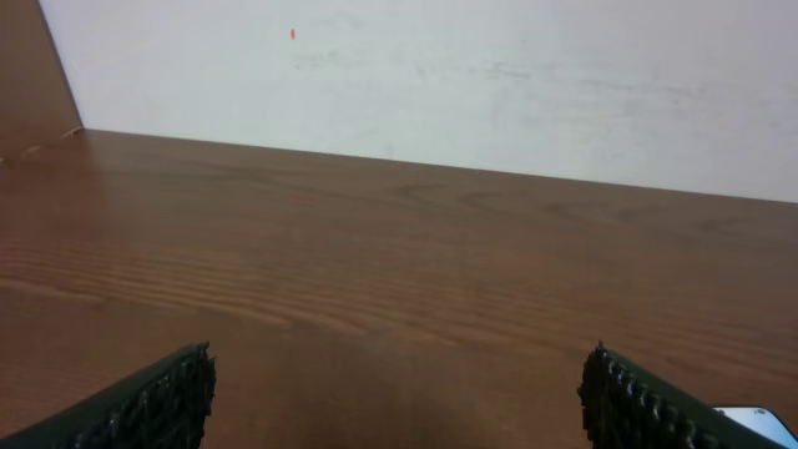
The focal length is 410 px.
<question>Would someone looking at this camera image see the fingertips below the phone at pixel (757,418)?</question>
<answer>No.</answer>
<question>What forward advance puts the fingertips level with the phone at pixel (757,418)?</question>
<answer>113 mm.</answer>
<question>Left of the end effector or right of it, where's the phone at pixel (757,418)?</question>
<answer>Right.</answer>
